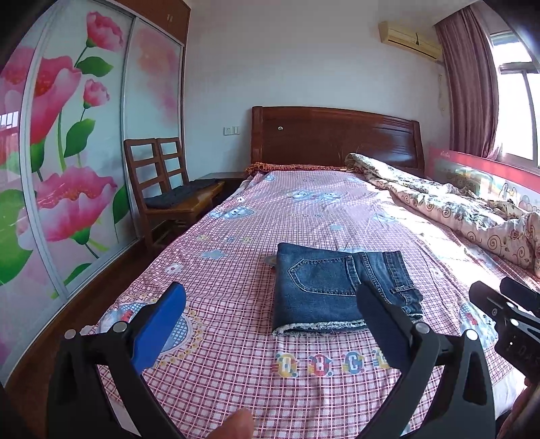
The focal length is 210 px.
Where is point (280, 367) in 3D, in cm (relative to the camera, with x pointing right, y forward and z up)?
(1.4, 23.2, -18.8)

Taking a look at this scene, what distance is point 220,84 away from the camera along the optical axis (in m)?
1.745

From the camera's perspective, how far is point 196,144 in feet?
6.594

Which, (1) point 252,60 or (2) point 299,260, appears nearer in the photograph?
(2) point 299,260

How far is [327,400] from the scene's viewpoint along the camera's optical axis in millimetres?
179

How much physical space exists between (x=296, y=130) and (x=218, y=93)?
3.014 feet

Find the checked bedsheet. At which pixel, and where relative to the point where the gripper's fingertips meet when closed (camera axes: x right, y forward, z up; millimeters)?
(236, 270), offset (-73, 321, -62)

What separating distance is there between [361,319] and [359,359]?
6.6 centimetres

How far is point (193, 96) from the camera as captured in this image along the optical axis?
1803mm

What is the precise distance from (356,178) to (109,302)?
1810mm

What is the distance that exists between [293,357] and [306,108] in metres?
1.997

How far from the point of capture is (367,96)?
5.356 feet

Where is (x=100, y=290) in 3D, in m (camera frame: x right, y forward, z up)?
(-1.089, 0.958, -0.406)

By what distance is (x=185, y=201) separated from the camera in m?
1.166

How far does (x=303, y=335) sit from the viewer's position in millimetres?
286

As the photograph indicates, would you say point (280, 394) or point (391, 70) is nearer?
point (280, 394)

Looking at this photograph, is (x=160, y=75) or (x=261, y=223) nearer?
(x=261, y=223)

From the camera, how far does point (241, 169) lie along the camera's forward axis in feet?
6.758
